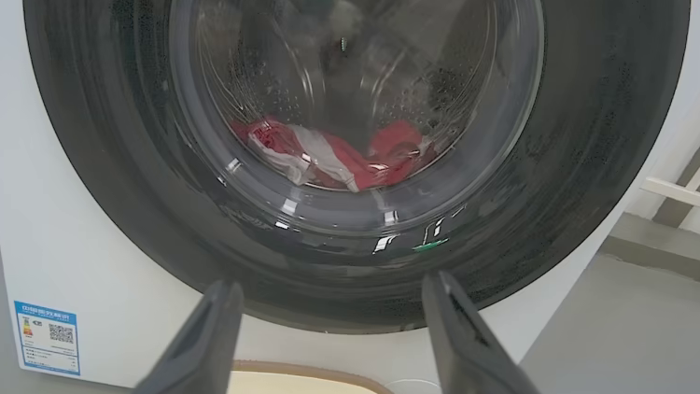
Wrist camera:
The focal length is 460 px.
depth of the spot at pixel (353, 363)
52.0 cm
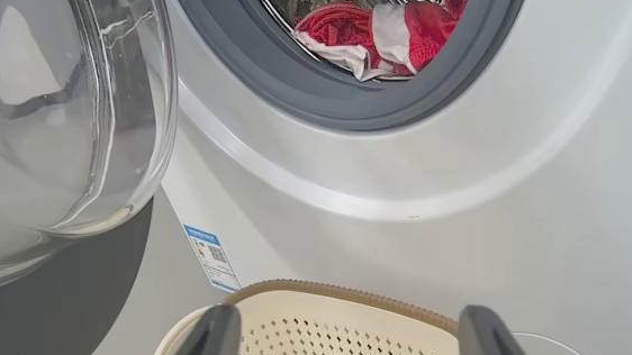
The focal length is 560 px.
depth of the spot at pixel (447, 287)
46.8 cm
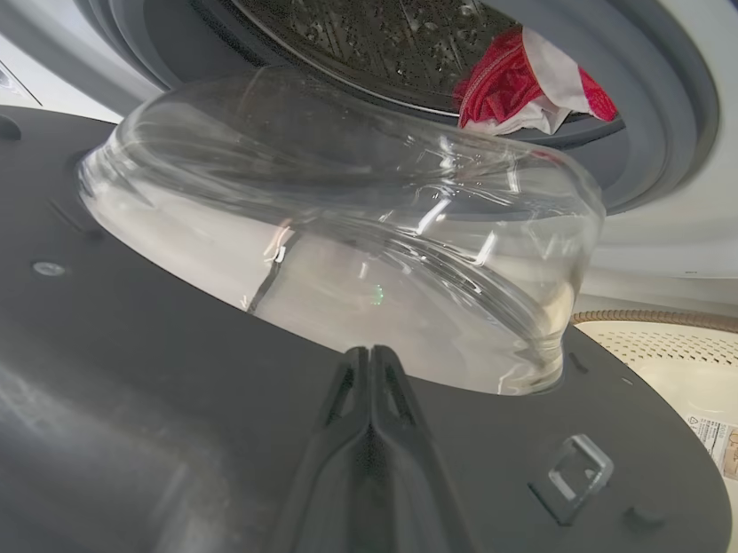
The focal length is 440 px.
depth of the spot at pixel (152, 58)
23.9 cm
